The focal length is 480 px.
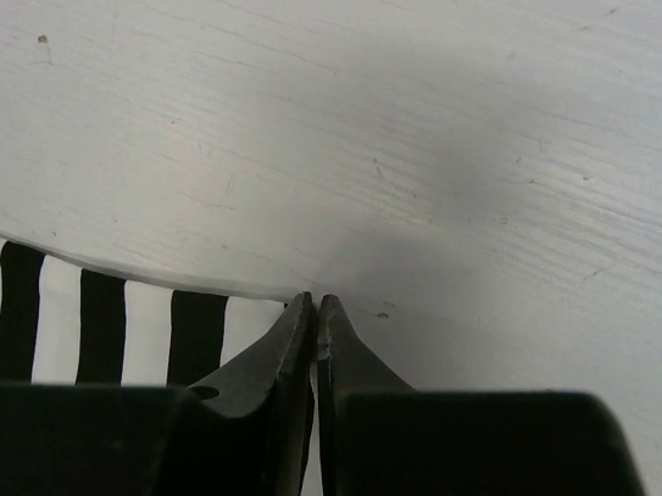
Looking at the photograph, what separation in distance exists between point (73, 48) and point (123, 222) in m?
0.06

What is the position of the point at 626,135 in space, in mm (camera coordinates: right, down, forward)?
(79, -30, 126)

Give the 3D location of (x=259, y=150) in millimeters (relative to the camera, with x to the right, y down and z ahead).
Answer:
(-23, -31, 153)

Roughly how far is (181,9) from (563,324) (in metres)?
0.15

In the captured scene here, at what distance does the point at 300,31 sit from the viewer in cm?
14.5

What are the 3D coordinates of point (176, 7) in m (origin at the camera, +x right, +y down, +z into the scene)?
(-0.050, -0.078, 0.155)

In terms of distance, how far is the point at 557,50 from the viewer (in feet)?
0.42

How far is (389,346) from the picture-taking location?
150 mm

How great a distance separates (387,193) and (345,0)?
58 mm

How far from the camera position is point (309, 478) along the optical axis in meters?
0.16

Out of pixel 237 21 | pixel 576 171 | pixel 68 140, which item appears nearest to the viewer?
pixel 576 171

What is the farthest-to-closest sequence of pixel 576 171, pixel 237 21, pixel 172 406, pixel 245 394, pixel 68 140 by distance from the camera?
1. pixel 68 140
2. pixel 237 21
3. pixel 576 171
4. pixel 245 394
5. pixel 172 406

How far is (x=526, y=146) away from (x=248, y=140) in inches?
3.31

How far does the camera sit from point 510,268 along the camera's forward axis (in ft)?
0.45

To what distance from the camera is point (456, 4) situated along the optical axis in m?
0.13

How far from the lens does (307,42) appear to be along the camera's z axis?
5.71 inches

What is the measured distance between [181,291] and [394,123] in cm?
9.2

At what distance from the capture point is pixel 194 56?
0.510 feet

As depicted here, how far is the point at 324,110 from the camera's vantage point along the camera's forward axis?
0.15m

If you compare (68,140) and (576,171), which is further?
(68,140)

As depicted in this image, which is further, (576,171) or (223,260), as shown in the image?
(223,260)

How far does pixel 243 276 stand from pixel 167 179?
1.65 inches
